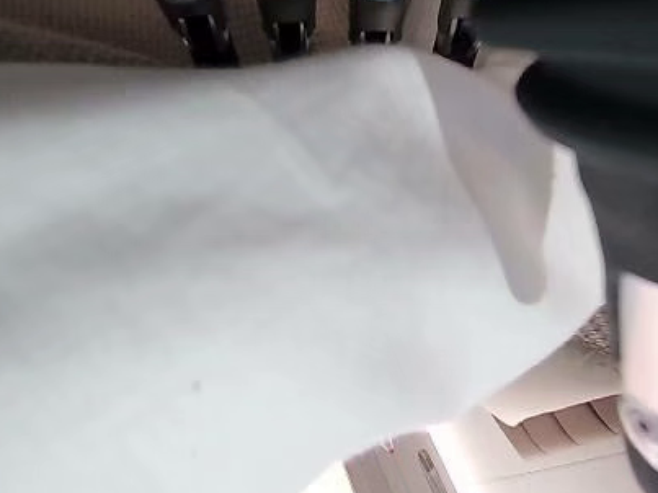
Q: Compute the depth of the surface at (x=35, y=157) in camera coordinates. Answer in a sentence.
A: The camera is 0.114 metres from the surface at (x=35, y=157).
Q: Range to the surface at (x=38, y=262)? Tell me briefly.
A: Roughly 0.111 metres from the viewpoint.
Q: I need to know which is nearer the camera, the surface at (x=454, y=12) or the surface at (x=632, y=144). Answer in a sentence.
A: I'd say the surface at (x=632, y=144).
